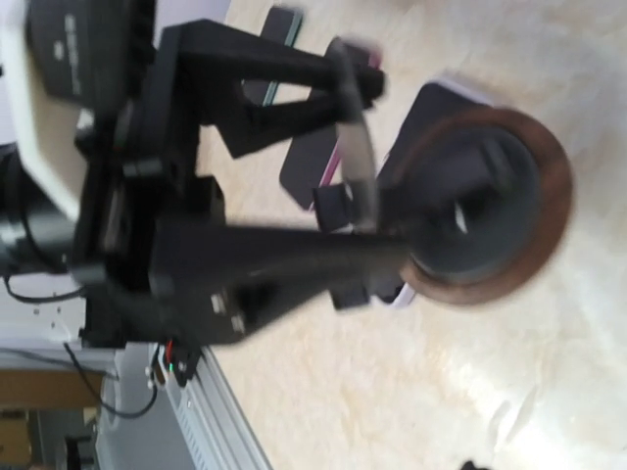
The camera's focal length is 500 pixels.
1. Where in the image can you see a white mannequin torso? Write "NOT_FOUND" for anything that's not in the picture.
NOT_FOUND
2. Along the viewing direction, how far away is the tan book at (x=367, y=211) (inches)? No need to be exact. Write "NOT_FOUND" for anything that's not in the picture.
NOT_FOUND
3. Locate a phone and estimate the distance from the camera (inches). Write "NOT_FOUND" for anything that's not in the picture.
(x=312, y=157), 17 in
